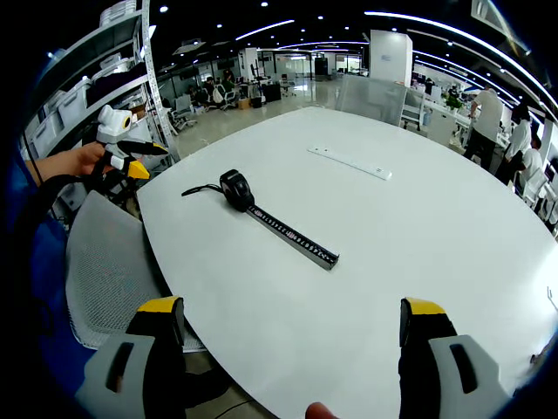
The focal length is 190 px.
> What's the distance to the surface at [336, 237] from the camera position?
That's 35.5 centimeters.
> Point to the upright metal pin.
The camera can't see the upright metal pin from here.
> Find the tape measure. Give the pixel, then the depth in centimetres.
[236, 188], 39.2 centimeters
